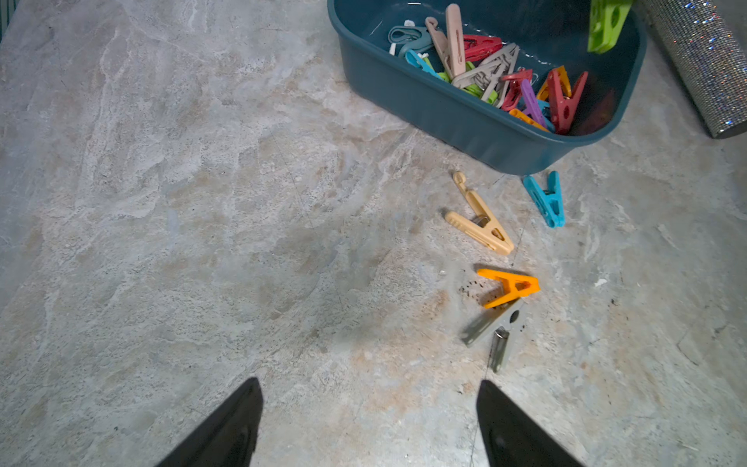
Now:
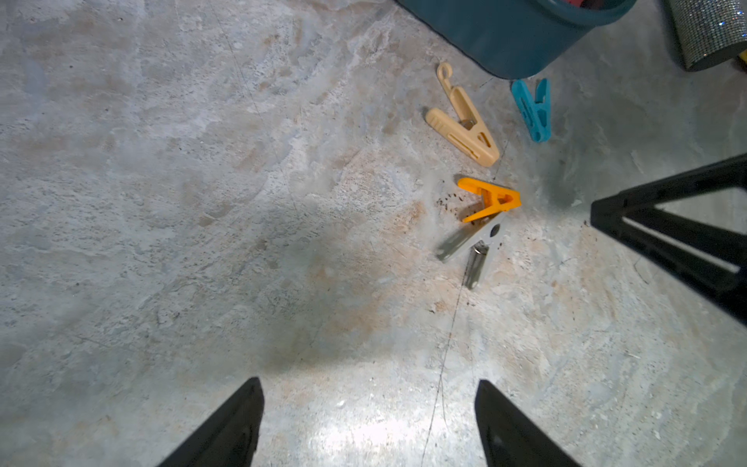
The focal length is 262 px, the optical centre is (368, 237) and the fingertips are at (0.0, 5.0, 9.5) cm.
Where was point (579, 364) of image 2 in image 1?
[622, 454]
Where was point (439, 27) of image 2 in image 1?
[452, 142]
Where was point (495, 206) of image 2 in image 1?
[513, 293]
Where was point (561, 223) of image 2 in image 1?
[586, 303]
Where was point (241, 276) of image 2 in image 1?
[300, 360]
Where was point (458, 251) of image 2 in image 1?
[481, 336]
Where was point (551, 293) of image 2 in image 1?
[581, 375]
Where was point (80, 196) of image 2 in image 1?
[194, 300]
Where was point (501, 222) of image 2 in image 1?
[520, 308]
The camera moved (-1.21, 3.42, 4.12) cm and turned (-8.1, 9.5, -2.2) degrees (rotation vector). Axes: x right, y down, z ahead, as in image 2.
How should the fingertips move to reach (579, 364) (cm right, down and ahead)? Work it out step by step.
In image 1: (622, 454)
Lens distortion: small
Corrected for the turn = (622, 454) rotated by (8.1, -9.5, 2.2) degrees = (525, 384)
Parallax in x = 525 - 579 = -54 px
Pixels from centre = 525 - 368 = 157 px
Depth = (focal length × move right - pixels from centre × move ahead) / parallax = (262 × (-1.21) - 157 × 4.12) / (-54) = (-317.02 - 646.84) / (-54) = -963.86 / (-54) = 17.8 cm
Right of the camera ≈ 14.4 cm
Down from the camera ≈ 8.2 cm
Offset = (right, down, depth) - fingertips = (14.4, 8.2, 17.8) - (0.0, 5.0, 9.5) = (14.4, 3.2, 8.3) cm
Between the fingers? no
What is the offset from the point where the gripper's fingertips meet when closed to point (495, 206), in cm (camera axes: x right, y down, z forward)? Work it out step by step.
In image 1: (513, 293)
Lens distortion: small, but non-square pixels can throw off triangulation
Depth ≈ 18.2 cm
Right of the camera ≈ 8.8 cm
Down from the camera ≈ -2.0 cm
Offset = (right, down, depth) - fingertips = (8.8, -2.0, 18.2) - (0.0, 5.0, 9.5) = (8.8, -7.0, 8.7) cm
Between the fingers? no
